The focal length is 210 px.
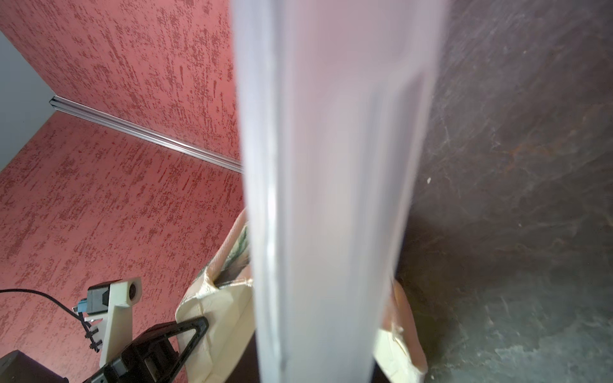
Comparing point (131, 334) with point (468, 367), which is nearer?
point (468, 367)

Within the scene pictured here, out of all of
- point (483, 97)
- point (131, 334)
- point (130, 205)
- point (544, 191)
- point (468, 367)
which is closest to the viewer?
point (468, 367)

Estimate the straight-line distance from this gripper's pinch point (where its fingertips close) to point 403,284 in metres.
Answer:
0.233

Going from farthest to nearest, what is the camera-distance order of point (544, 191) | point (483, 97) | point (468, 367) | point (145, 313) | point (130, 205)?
point (130, 205)
point (145, 313)
point (483, 97)
point (544, 191)
point (468, 367)

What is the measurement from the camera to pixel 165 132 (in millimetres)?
846

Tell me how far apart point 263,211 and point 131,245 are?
2.813ft

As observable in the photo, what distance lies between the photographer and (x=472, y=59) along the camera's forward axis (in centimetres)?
27.6

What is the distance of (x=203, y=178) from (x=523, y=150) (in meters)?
0.925

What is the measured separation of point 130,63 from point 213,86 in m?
0.222

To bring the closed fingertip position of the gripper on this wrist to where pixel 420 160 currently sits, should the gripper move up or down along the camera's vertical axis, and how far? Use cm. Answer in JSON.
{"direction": "up", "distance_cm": 8.7}

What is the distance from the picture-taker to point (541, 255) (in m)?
0.165

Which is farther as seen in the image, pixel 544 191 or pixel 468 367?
pixel 544 191

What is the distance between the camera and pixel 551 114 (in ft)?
0.602

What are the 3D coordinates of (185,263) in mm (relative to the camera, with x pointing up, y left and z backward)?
(-250, 415, -762)

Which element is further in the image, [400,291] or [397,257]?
[397,257]

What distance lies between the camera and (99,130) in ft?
2.651

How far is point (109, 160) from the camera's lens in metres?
0.786

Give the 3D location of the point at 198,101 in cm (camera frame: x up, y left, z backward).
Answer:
(24.9, 32.4, -66.9)

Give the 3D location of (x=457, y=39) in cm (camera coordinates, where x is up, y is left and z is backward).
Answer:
(20.0, -22.5, -31.1)

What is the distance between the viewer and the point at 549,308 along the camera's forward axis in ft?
0.503

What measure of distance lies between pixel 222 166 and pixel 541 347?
96.1cm

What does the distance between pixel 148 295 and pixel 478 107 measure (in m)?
0.927

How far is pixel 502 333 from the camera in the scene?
0.568 feet

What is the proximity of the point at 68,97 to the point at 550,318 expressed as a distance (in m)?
1.238

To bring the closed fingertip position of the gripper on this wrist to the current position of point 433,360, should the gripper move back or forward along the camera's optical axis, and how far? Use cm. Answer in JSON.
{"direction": "back", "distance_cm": 2.4}

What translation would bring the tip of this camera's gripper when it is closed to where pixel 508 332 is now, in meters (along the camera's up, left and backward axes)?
(-0.057, -0.163, -0.075)

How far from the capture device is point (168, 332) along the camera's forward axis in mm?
274
